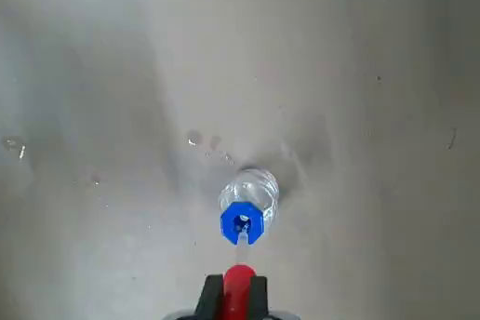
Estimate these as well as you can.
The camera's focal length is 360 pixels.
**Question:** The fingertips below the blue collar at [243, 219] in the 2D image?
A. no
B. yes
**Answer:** B. yes

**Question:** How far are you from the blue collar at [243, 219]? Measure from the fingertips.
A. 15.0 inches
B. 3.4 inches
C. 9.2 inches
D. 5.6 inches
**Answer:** D. 5.6 inches

